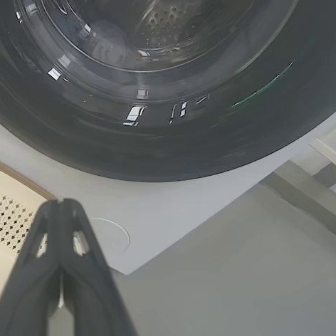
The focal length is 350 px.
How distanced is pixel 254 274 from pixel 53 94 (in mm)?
805

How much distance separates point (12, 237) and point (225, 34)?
419 millimetres

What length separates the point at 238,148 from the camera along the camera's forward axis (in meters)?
0.430

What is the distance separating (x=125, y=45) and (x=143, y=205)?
0.245m

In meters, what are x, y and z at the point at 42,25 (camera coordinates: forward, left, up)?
(0.373, 0.140, 0.164)

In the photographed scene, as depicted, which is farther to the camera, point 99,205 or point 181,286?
point 181,286

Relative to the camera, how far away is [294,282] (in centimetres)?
112.7

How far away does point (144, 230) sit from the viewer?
582 millimetres

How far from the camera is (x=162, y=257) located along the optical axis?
799 millimetres

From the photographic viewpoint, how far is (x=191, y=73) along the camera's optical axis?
0.424 meters

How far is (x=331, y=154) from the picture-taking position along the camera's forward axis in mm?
1575

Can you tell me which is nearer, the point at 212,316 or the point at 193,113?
the point at 193,113

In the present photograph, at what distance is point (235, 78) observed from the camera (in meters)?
0.401

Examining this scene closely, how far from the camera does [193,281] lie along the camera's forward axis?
82.2 cm

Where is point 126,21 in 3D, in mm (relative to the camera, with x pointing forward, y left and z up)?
(400, 46, 171)

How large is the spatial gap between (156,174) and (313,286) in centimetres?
92.1

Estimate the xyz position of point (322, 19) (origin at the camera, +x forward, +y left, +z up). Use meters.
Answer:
(0.362, -0.140, 0.139)

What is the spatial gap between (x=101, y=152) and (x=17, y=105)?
11.6 centimetres

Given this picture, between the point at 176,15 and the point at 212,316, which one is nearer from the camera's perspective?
the point at 176,15

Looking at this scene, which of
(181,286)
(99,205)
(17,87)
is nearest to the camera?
(17,87)

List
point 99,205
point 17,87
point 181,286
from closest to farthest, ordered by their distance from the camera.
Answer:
point 17,87, point 99,205, point 181,286

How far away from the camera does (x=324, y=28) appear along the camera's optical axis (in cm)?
36.6

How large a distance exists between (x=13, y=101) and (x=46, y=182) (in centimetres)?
16.3
